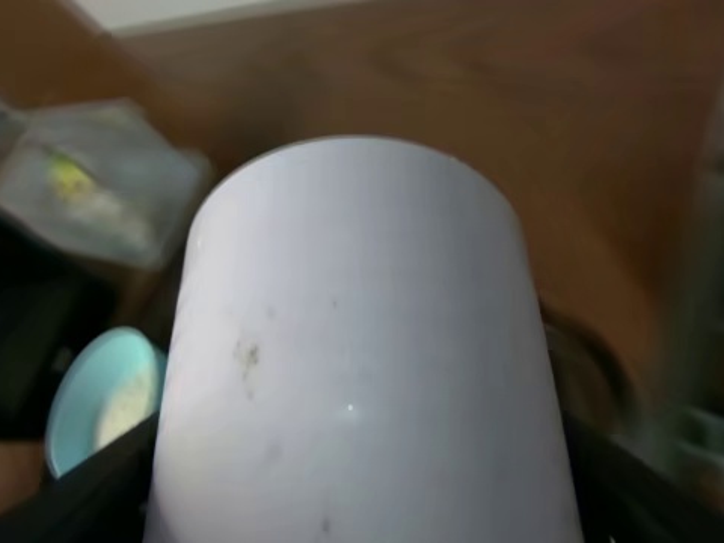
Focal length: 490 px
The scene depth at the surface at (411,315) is 2.8 in.
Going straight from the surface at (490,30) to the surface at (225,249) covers 15.4 in.
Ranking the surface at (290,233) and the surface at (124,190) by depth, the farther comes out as the surface at (124,190).
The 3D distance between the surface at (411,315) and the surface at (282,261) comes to 0.9 in.
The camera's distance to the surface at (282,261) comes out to 3.0 in.
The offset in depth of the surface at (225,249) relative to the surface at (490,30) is -12.4 in.
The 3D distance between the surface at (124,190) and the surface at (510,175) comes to 16.3 in.
